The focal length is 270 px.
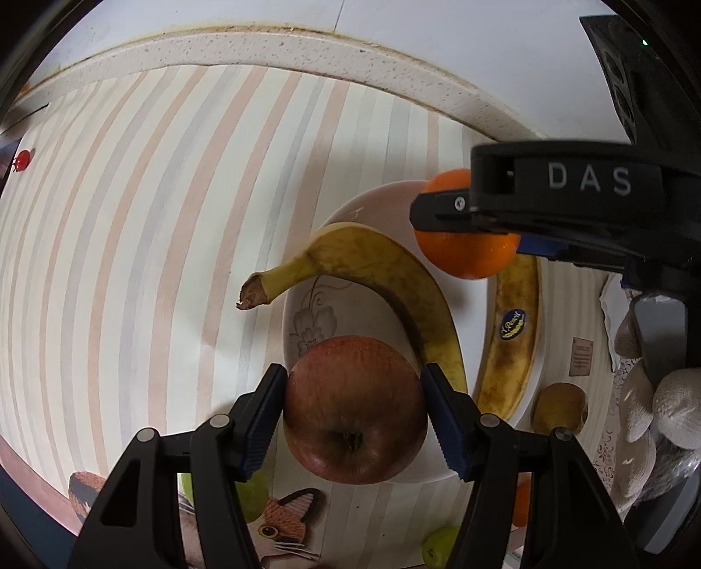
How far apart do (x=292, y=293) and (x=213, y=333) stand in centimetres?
6.4

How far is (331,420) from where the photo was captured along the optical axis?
0.294ft

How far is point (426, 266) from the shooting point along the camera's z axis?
18.5cm

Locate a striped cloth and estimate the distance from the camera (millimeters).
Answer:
[153,218], 144 millimeters

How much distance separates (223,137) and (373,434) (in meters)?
0.215

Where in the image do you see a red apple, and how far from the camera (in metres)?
(355, 407), 0.090 metres

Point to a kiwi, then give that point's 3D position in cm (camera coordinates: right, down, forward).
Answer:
(559, 404), at (19.3, 10.0, 17.9)

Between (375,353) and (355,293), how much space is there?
0.068m

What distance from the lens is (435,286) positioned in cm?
14.6

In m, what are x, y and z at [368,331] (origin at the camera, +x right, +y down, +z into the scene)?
(0.011, 0.022, 0.169)

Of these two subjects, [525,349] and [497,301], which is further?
[497,301]

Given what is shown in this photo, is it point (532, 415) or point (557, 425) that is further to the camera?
point (532, 415)

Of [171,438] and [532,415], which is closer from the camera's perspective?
[171,438]

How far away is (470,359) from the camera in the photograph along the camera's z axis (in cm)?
19.0

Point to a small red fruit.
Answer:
(22, 159)

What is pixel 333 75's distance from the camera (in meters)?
0.186

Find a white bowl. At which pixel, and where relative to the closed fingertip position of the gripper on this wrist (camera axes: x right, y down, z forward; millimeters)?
[376,205], offset (15, -90, 25)

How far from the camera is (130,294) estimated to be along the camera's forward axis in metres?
0.137

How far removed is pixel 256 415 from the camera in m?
0.079

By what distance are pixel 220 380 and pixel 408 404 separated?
0.391 ft

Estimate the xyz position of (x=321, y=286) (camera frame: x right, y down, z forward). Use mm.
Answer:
(-18, -6, 154)

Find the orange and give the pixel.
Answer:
(469,256)

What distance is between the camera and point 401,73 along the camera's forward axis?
0.573 ft
